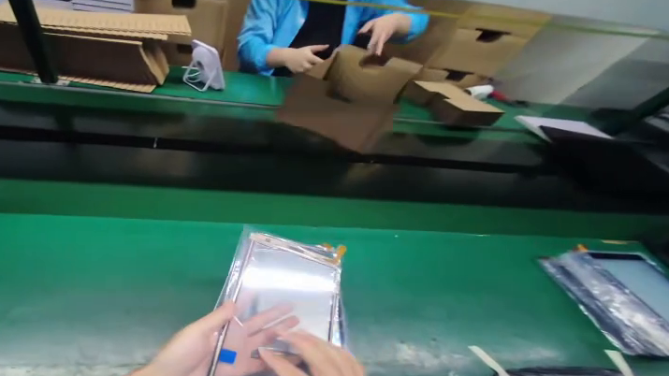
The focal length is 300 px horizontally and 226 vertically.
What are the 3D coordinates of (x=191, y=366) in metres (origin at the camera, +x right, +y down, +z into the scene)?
(-0.104, 0.192, 0.196)

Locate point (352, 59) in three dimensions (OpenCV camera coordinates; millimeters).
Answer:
(29, -520, 1133)

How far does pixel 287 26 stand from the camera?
132.7 centimetres

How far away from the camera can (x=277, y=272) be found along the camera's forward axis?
315 millimetres

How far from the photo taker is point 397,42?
1.425 metres

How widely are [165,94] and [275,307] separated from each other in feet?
3.126

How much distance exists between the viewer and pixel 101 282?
31.4cm

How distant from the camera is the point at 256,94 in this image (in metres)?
1.227

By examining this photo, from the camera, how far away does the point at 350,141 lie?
3.142 feet

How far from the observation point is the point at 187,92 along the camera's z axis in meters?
0.946

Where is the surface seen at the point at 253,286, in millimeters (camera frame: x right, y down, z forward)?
(-74, 131, 285)

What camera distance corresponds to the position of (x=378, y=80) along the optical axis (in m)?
1.099

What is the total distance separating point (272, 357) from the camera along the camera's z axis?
23.6cm

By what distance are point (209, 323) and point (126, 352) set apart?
0.566 ft
